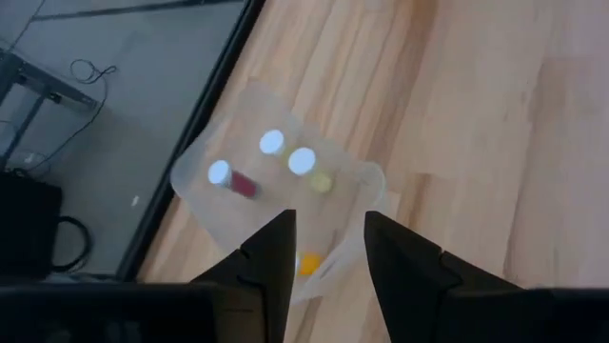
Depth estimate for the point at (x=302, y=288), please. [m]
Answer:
Maybe 0.302 metres.
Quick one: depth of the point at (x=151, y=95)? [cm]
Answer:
Maybe 196.8 centimetres.
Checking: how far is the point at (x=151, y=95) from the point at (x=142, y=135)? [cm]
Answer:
Best guess: 28.6 centimetres.
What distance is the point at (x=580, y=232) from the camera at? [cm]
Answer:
23.5 centimetres, roughly.
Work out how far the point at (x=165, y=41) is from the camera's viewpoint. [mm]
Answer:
The depth is 2160 millimetres.
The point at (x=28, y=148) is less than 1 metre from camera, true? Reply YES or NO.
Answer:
NO
